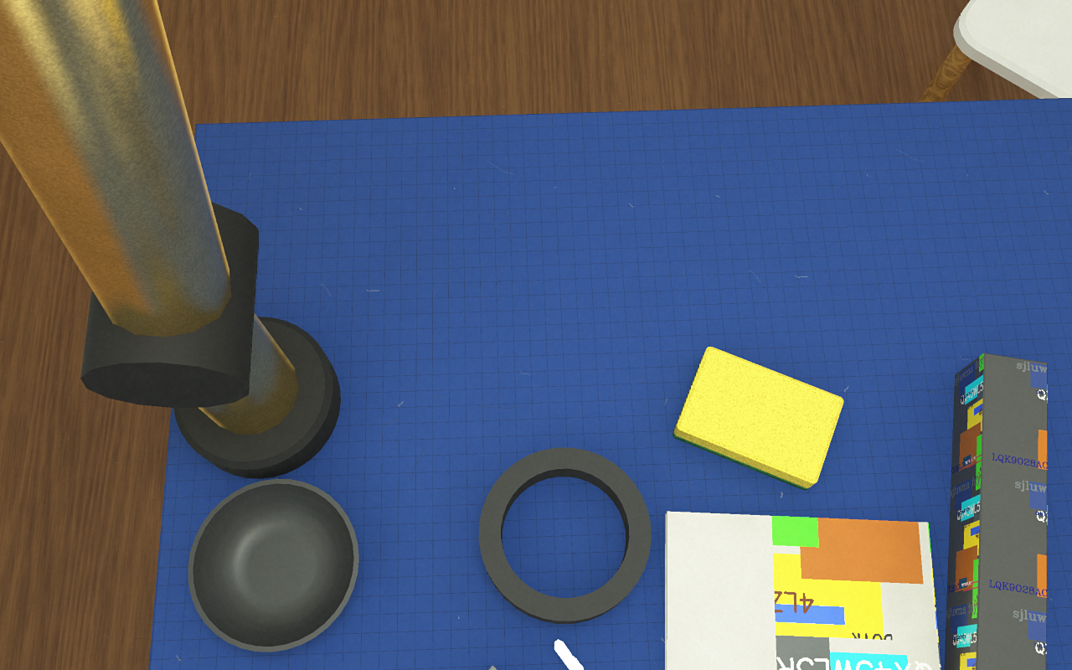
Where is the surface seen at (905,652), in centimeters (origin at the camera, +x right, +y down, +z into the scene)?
(21.5, 18.5, 59.5)

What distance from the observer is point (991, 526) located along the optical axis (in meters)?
0.583

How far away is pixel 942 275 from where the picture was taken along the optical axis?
686 mm

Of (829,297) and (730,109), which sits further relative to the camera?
(730,109)

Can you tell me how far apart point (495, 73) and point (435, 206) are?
1151 millimetres

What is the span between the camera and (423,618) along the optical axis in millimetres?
611

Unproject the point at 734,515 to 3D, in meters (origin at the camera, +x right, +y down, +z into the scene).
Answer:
(0.121, 0.110, 0.622)

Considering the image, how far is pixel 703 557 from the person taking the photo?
0.613 m

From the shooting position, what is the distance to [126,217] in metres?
0.341

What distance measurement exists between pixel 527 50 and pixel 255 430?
52.55 inches

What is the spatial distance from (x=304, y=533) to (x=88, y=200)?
1.117ft

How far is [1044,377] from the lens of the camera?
0.613 metres

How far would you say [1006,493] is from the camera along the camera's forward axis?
0.589 metres

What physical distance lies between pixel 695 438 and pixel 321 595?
0.245 m

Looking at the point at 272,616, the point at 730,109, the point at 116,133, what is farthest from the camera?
the point at 730,109

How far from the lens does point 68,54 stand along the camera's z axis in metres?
0.258

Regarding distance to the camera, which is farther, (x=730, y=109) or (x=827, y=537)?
(x=730, y=109)

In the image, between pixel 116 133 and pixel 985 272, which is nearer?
pixel 116 133

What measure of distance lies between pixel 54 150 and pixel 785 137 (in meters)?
0.536

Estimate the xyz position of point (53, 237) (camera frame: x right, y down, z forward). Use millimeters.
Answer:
(-796, -161, 1685)

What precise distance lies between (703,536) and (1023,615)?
180mm

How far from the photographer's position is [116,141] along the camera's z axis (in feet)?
0.983

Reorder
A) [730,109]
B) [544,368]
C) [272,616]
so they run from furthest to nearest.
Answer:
[730,109]
[544,368]
[272,616]
